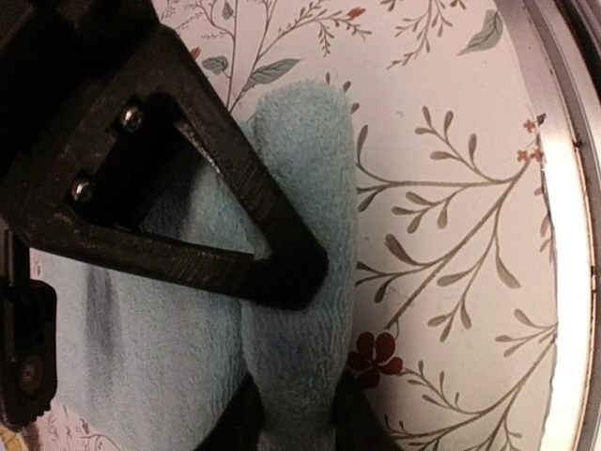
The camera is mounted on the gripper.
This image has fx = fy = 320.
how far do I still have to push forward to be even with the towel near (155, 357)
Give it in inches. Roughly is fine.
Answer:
That'd be 1 in.
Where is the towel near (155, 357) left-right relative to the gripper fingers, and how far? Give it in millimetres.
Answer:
I'd say 63 mm to the left.
